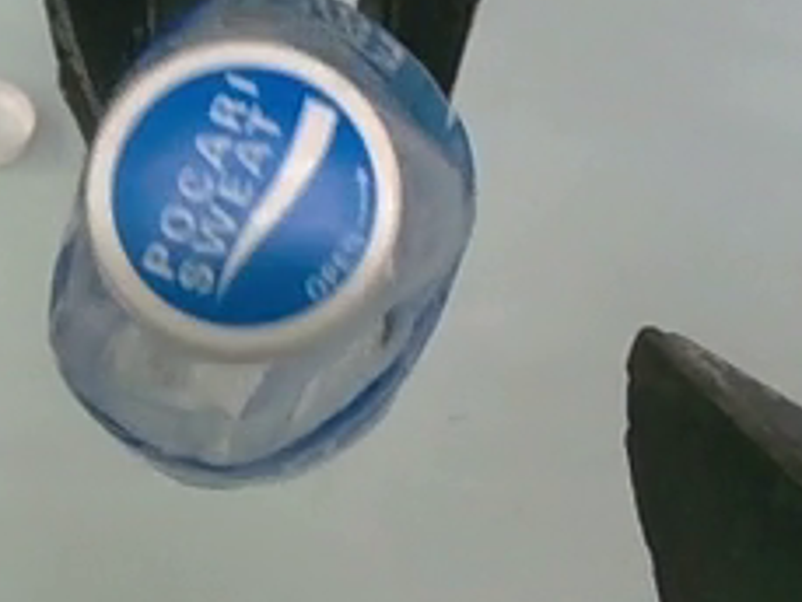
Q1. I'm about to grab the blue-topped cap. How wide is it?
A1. 2.9 cm

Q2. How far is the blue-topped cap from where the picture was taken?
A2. 12.4 cm

